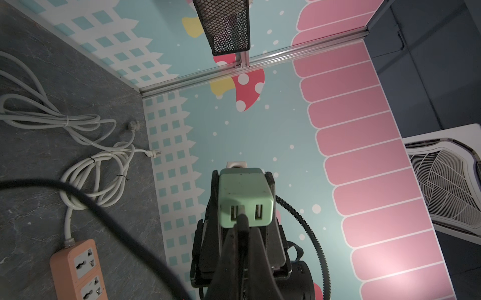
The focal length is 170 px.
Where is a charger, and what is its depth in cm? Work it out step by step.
Position in the image: (246, 192)
Edges: (218, 198), (274, 197)
Apparent size = sqrt((274 - 218)**2 + (198 - 197)**2) = 56 px
True size ~ 4.1 cm
Distance from the camera = focal length * true size / apparent size = 170 * 4.1 / 56 = 12.4 cm
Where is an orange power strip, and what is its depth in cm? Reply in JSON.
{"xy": [78, 267], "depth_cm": 28.5}
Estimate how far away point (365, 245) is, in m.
0.577
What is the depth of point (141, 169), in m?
0.549
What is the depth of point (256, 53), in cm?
68.0
